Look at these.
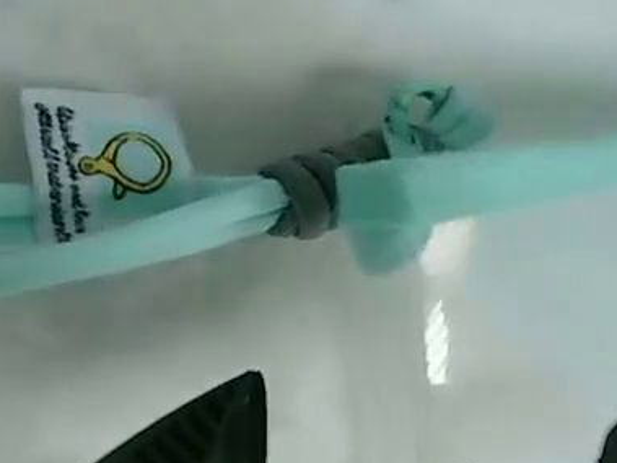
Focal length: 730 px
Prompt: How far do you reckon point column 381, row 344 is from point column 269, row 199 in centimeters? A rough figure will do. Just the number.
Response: 5

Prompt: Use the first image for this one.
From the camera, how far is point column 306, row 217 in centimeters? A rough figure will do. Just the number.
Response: 15

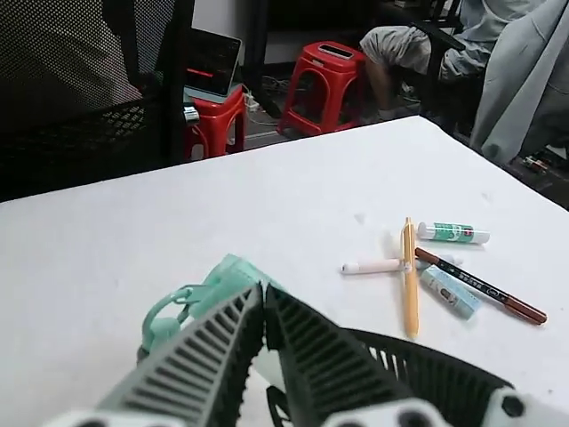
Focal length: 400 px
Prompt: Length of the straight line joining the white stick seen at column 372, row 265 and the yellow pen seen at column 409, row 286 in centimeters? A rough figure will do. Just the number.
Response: 4

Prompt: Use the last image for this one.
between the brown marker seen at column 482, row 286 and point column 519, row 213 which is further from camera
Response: point column 519, row 213

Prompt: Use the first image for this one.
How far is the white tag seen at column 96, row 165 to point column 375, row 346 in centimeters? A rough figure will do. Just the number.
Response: 8

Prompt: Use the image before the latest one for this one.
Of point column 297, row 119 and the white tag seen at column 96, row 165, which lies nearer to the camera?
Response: white tag seen at column 96, row 165

